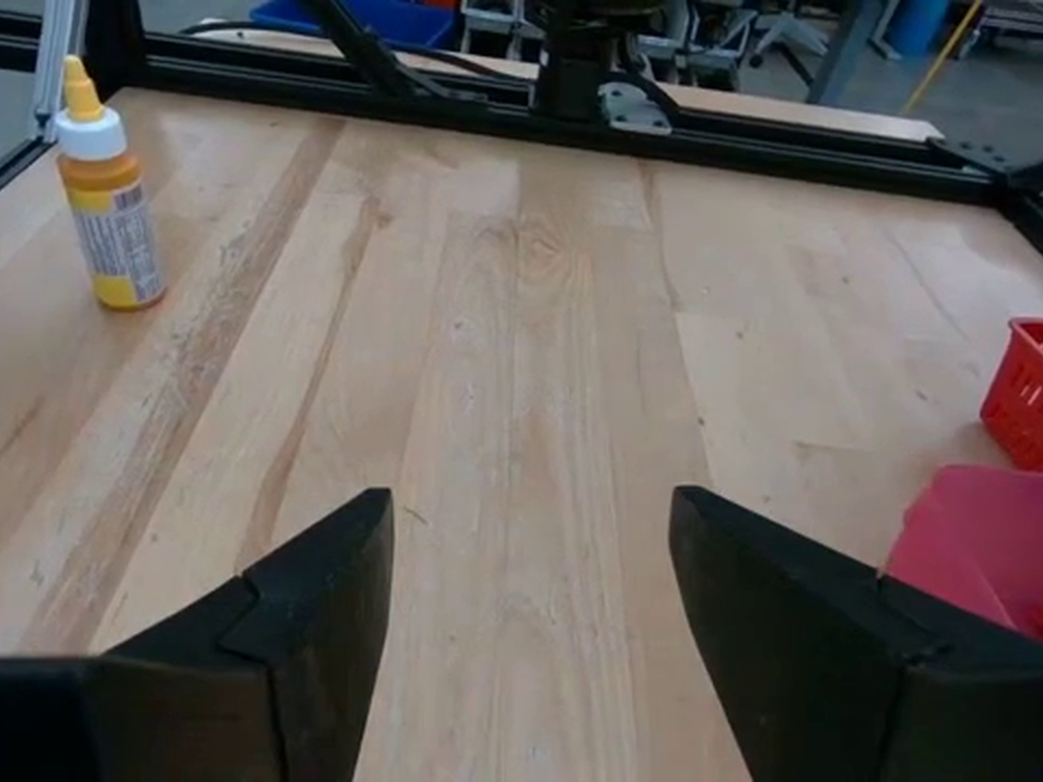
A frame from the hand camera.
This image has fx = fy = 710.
how big is the yellow bottle lengthwise
(in inches)
=> approximately 4.7 inches
how wide the yellow bottle is? (in inches)
=> approximately 1.3 inches
